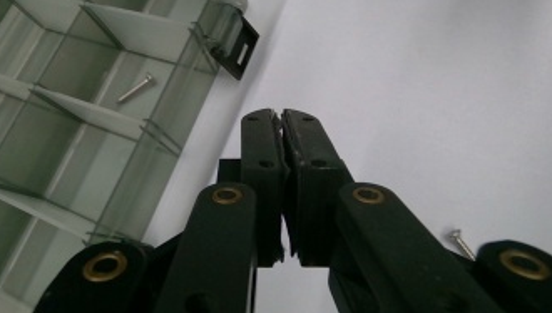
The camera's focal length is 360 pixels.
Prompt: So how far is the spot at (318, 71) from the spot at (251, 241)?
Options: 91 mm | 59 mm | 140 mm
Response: 140 mm

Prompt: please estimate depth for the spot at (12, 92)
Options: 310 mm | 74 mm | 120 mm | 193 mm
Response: 193 mm

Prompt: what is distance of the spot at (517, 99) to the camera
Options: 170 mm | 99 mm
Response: 170 mm

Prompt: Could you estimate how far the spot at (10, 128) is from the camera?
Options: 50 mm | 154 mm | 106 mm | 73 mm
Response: 154 mm

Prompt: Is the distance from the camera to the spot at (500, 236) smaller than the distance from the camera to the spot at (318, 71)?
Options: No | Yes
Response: Yes

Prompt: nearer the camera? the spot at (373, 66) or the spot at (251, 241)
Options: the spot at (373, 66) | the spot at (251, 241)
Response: the spot at (251, 241)

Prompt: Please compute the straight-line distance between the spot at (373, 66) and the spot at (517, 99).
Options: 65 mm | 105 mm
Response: 65 mm

